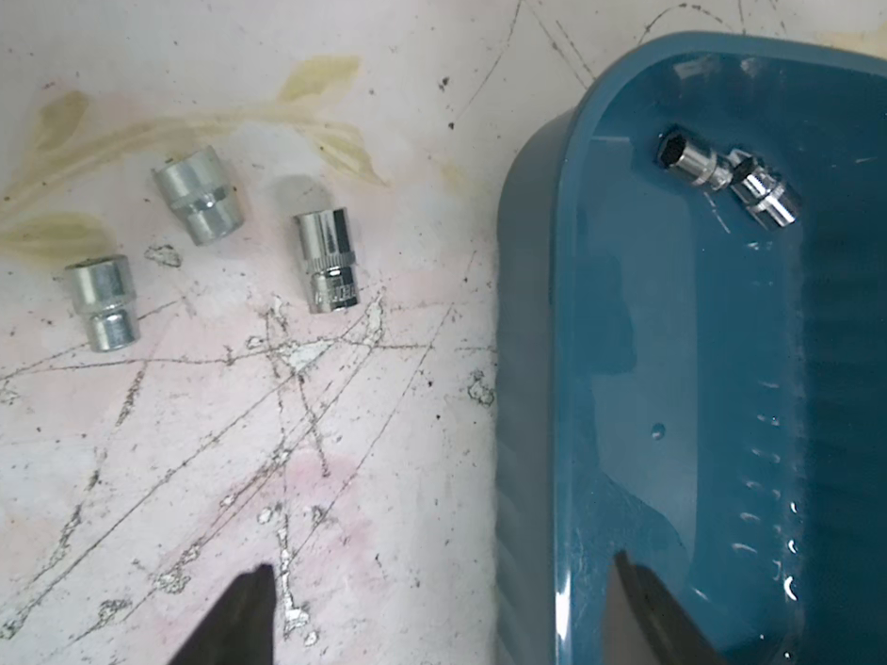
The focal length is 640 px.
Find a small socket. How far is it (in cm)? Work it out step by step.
Location: (101, 281)
Endpoints: (94, 258), (117, 348)
Size in pixels = sqrt((117 - 94)**2 + (348 - 258)**2) = 93 px
Physical size ~ 2.4 cm
Distance = focal length * physical size / size in pixels = 640 * 2.4 / 93 = 16.5 cm
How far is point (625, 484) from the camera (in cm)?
24.0
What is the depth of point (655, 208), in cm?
24.6
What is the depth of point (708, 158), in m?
0.237
